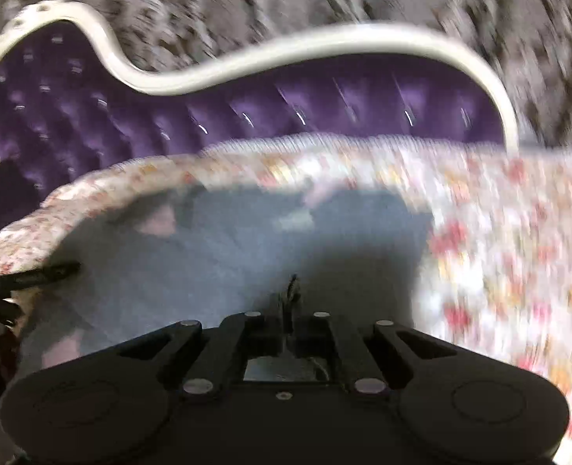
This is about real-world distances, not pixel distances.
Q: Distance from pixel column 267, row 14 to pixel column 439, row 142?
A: ~14.3 in
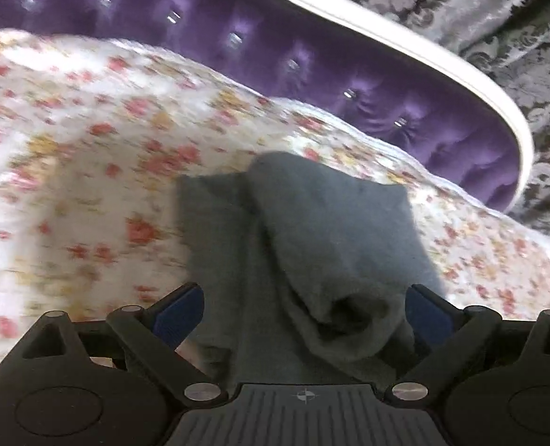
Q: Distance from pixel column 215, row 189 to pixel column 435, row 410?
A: ~10.1 in
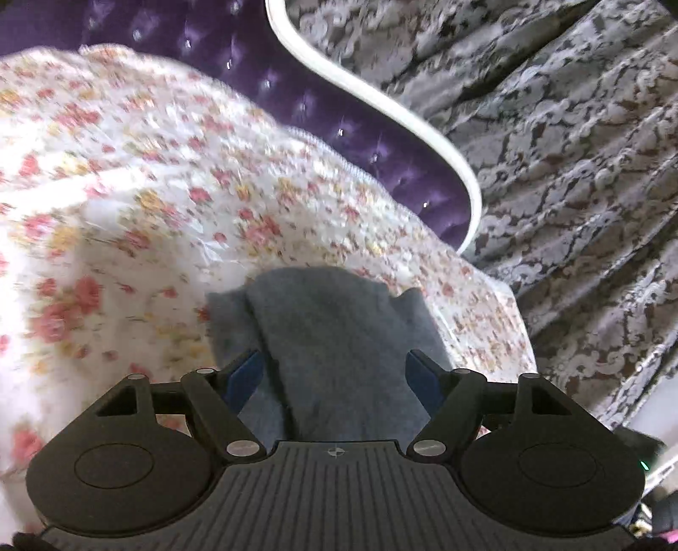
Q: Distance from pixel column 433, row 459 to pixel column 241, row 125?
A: ~19.5 in
